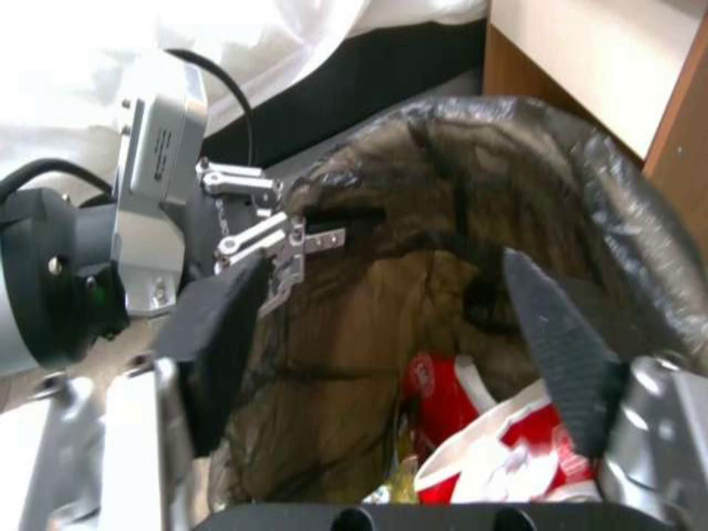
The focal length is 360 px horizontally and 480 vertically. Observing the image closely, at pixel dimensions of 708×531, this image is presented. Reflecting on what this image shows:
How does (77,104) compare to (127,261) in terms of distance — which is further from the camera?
(77,104)

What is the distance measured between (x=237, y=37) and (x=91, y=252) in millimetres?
354

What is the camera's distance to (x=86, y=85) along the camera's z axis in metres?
0.466

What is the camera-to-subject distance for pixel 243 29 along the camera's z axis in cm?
47.7

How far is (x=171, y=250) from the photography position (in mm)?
210

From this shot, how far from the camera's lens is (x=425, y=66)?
664 millimetres

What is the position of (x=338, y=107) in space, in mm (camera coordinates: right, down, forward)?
(-32, -207, 637)

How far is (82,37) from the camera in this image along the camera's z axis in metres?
0.447

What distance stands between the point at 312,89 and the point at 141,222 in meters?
0.450

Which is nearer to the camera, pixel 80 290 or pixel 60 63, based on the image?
pixel 80 290

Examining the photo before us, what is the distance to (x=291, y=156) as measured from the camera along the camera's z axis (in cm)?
65.2

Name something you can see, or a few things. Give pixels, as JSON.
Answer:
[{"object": "liner", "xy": [384, 324]}, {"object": "wrappers", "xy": [509, 450]}]

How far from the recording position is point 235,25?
47.0 cm

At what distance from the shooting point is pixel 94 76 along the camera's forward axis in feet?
1.521

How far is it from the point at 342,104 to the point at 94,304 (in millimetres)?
509

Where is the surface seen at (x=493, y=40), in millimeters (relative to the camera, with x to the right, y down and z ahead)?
(255, -308, 662)

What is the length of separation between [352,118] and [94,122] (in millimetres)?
396

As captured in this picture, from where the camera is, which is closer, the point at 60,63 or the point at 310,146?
the point at 60,63
